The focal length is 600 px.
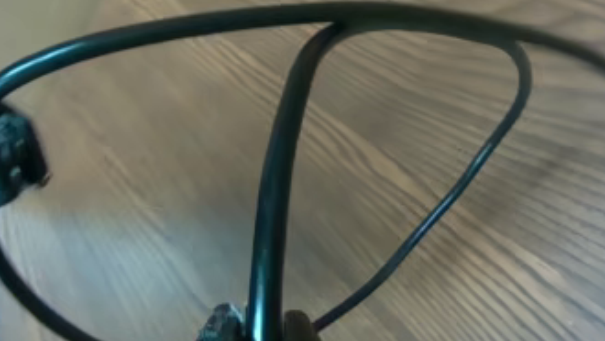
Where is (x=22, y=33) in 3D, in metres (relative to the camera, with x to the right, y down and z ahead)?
(-0.343, -0.167, 0.702)

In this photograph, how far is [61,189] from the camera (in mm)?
657

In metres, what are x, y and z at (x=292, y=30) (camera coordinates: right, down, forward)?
(-0.008, -0.113, 0.474)

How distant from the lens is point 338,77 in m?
0.419

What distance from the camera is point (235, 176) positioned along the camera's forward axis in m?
0.464

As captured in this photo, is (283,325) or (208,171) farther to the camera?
(208,171)

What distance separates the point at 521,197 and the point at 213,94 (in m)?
0.285

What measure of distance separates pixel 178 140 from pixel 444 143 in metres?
0.264

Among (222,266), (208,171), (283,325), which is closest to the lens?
(283,325)

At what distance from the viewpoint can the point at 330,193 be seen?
398 millimetres

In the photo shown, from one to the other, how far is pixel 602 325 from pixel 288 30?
0.991 feet

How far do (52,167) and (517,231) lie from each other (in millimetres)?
556

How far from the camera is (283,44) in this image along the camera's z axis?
1.537 ft

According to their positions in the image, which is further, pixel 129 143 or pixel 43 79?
pixel 43 79

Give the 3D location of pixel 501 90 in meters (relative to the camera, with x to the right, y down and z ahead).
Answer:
(0.110, -0.045, 0.334)

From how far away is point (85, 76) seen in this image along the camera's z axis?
0.694 m

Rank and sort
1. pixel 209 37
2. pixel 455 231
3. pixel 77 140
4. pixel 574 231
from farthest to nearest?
pixel 77 140, pixel 209 37, pixel 455 231, pixel 574 231

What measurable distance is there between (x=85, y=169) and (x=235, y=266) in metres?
0.276

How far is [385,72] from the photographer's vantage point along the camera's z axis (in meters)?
0.393

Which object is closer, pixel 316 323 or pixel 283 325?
pixel 283 325

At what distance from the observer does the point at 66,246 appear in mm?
614

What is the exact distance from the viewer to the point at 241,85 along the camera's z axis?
49.1 cm

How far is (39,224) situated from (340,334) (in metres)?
0.445
